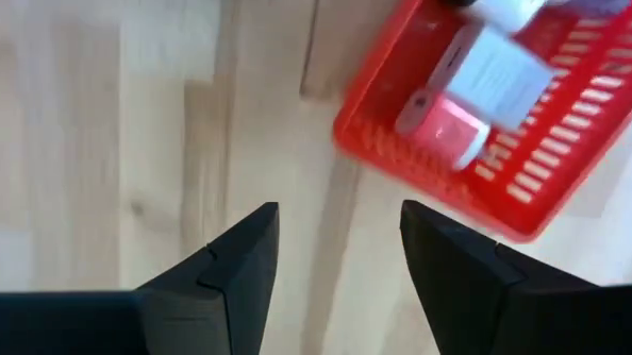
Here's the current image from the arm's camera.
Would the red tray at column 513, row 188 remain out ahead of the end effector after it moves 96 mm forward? no
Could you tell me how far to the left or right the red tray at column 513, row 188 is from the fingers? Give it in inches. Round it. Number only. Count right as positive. 3
